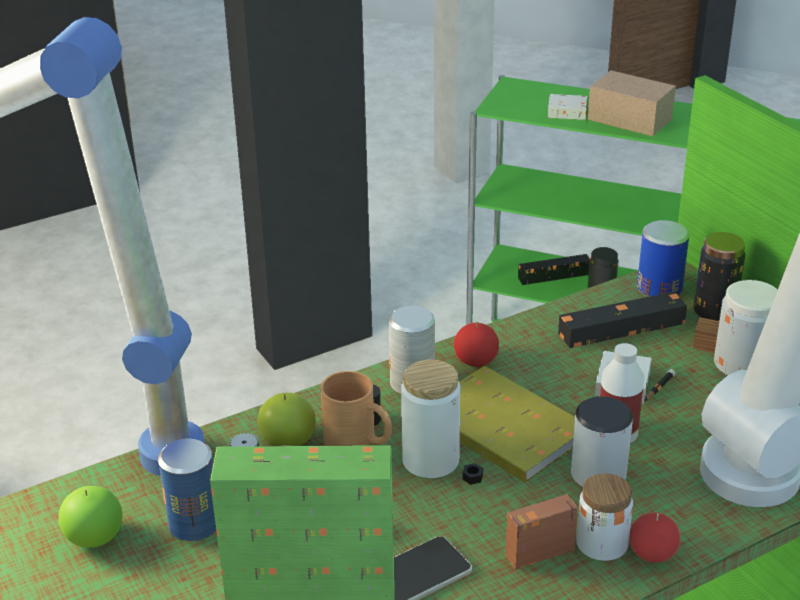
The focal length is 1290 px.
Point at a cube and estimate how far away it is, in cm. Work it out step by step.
Pixel: (706, 335)
Edge pixels: (703, 350), (708, 319)
Apparent size = √((708 − 703)² + (350 − 319)²) = 31 px
Physical size ≈ 4.7 cm
Distance = focal length × physical size ÷ apparent size = 1290 × 4.7 ÷ 31 = 195.6 cm
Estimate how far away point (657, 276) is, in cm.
207.2
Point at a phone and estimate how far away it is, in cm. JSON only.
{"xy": [428, 569], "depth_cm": 159.4}
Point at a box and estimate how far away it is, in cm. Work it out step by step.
Pixel: (622, 319)
Edge pixels: (558, 332), (686, 306)
Apparent size = √((686 − 558)² + (332 − 306)²) = 131 px
Physical size ≈ 20.7 cm
Distance = focal length × physical size ÷ apparent size = 1290 × 20.7 ÷ 131 = 203.8 cm
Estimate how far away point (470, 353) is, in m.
1.918
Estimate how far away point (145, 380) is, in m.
1.672
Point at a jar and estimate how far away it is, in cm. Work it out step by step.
Pixel: (742, 323)
Edge pixels: (721, 370), (755, 281)
Apparent size = √((755 − 721)² + (370 − 281)²) = 95 px
Physical size ≈ 14.1 cm
Distance = focal length × physical size ÷ apparent size = 1290 × 14.1 ÷ 95 = 191.5 cm
